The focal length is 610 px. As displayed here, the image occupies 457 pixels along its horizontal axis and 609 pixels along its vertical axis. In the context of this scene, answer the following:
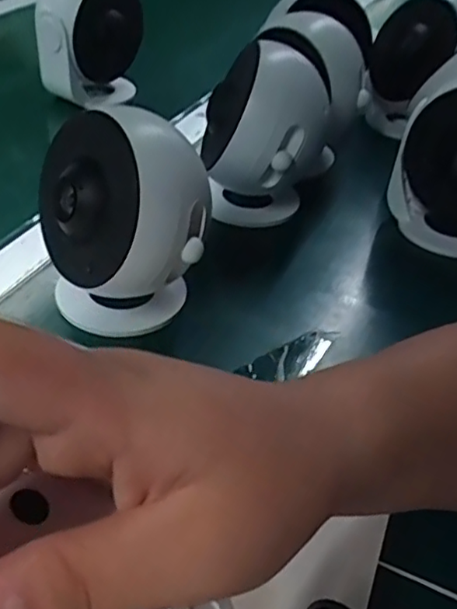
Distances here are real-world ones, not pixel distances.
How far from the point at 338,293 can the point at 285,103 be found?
0.15m

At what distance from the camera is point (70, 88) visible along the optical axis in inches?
27.40

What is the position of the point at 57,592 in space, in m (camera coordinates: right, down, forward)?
(-0.034, 0.058, 0.118)

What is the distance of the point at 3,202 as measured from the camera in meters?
0.53

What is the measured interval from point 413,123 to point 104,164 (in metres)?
0.29

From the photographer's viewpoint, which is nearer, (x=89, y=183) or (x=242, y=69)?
(x=89, y=183)

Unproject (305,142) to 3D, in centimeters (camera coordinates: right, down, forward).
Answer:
(6.1, -12.6, 50.2)

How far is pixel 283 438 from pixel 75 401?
0.05 m

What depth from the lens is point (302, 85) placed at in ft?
1.62

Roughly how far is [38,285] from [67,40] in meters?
0.33

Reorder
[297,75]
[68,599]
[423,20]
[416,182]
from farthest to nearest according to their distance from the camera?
1. [423,20]
2. [416,182]
3. [297,75]
4. [68,599]

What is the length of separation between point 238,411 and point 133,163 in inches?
9.61

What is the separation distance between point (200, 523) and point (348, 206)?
1.685ft

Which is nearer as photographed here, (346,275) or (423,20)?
(346,275)

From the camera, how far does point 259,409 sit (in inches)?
5.73

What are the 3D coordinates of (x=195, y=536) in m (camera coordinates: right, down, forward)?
(-0.007, 0.049, 0.125)

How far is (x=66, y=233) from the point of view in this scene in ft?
1.27

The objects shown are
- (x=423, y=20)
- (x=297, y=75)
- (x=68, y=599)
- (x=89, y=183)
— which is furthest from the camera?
(x=423, y=20)

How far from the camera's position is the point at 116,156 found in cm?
36.3

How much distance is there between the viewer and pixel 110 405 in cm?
12.4

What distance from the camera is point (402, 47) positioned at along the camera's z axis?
74.9cm

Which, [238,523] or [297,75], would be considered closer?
[238,523]

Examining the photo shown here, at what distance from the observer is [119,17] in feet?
2.32
